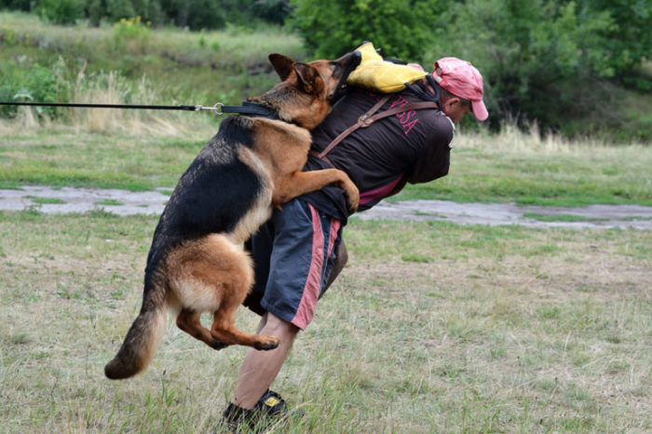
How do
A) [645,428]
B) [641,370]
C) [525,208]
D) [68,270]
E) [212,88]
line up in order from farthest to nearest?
[212,88] → [525,208] → [68,270] → [641,370] → [645,428]

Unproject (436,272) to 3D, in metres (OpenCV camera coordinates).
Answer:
(1.16, 0.58, 14.93)

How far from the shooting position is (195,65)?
209ft

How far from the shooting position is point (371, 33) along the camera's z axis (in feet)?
200

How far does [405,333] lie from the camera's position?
10.8 metres

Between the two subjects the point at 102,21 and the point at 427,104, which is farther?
the point at 102,21

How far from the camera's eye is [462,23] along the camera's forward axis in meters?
62.2

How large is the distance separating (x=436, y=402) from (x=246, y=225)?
2.21 meters

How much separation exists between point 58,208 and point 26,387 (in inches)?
422

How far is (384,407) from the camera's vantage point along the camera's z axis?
809cm

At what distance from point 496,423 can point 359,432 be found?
0.91 meters

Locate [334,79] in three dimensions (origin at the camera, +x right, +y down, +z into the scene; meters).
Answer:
(0.05, -0.74, 7.65)

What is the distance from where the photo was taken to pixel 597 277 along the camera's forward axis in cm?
1507

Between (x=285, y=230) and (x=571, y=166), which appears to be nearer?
(x=285, y=230)

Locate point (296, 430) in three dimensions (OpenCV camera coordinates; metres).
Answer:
(-0.14, 1.01, 6.74)

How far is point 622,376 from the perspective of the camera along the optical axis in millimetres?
9469

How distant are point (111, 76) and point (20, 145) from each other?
6.09m

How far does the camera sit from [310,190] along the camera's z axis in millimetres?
6930

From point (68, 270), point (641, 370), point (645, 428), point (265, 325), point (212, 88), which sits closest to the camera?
point (265, 325)

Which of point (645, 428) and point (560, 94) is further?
point (560, 94)

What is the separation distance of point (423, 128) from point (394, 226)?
12209 mm

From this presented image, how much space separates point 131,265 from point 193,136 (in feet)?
65.5

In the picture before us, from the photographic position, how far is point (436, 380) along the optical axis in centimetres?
917
